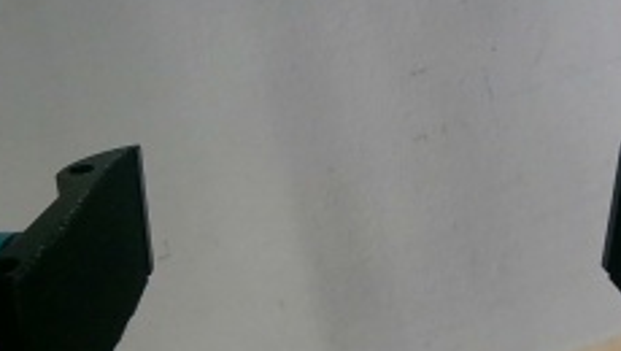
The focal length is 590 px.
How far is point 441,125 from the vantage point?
0.243 m

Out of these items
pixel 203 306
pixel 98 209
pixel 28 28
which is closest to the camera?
pixel 98 209

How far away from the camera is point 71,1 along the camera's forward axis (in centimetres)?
22.3

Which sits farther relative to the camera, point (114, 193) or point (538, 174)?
point (538, 174)

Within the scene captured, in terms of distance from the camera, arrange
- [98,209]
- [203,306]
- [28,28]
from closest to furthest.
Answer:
1. [98,209]
2. [28,28]
3. [203,306]

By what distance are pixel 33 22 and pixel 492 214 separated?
0.201 meters

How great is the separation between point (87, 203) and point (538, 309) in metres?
0.226

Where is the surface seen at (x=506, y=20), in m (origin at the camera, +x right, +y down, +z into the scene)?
(0.081, -0.064, 0.238)

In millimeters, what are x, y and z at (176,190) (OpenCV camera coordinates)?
(-54, 6, 238)

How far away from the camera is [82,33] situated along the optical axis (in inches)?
8.86

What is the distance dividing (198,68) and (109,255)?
0.152m

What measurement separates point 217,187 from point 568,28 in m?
0.160

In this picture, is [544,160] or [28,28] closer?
[28,28]

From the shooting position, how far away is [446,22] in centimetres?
23.6

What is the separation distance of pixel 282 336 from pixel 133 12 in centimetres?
14.5

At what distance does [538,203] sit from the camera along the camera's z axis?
25.2cm

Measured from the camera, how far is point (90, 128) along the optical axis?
0.231 meters

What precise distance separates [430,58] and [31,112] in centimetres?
16.0

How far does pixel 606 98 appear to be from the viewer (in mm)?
247

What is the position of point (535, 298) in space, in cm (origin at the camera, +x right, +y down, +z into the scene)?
(9.8, 5.3, 25.8)

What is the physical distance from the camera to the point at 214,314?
24.8 centimetres

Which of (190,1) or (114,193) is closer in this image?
(114,193)

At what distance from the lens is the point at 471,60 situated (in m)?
0.240
